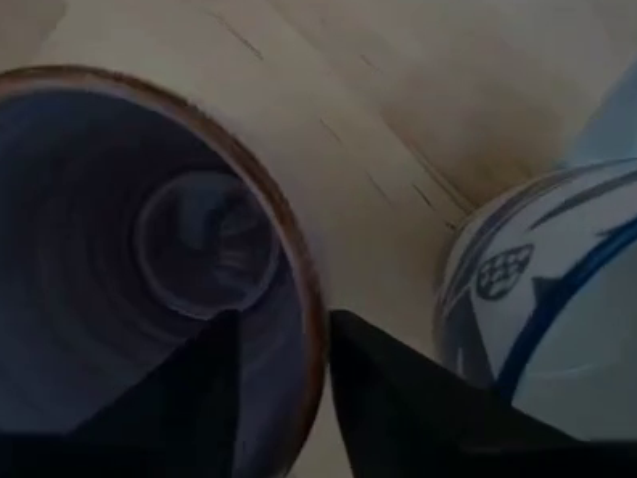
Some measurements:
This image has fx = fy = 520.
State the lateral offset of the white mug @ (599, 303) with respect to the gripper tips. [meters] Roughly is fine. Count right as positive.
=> 0.10
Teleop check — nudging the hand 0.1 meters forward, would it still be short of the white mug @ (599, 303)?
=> No
